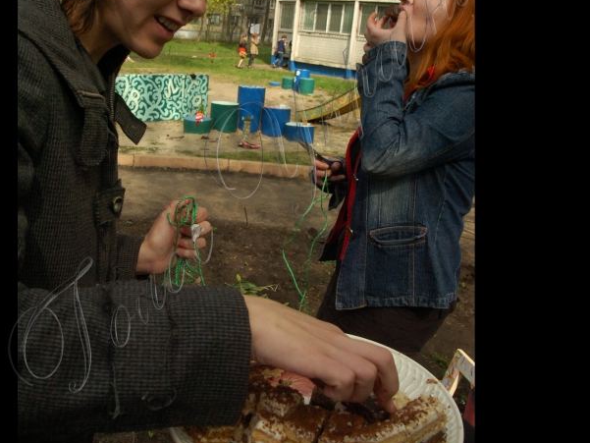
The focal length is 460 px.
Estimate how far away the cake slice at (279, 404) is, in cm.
124.3
